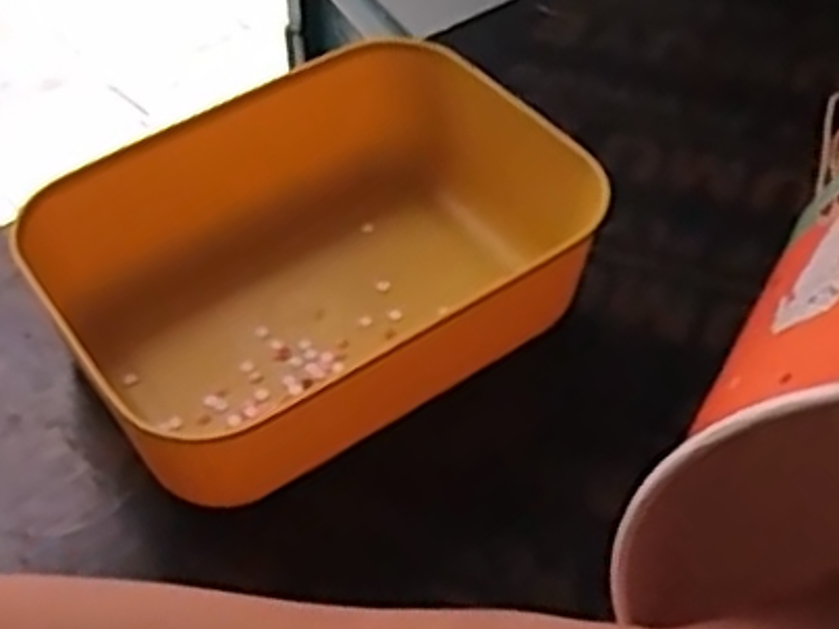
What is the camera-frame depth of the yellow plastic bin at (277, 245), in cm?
43.7
